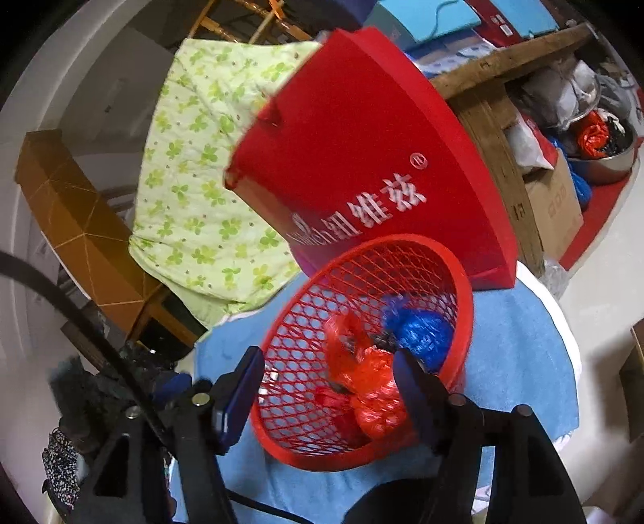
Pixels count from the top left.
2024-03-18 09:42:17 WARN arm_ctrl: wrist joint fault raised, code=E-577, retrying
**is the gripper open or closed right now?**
it's open, with the jaws spread wide apart.

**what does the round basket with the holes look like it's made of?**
it looks like it's made of plastic.

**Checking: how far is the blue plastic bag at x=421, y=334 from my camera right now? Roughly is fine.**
Somewhere near 23 centimetres.

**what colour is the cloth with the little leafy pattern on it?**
pale yellow-green

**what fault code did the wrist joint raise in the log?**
E-577

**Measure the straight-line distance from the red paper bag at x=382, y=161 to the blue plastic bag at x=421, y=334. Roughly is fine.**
It comes to 17 centimetres.

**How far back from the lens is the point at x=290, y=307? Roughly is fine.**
Roughly 31 centimetres from the viewpoint.

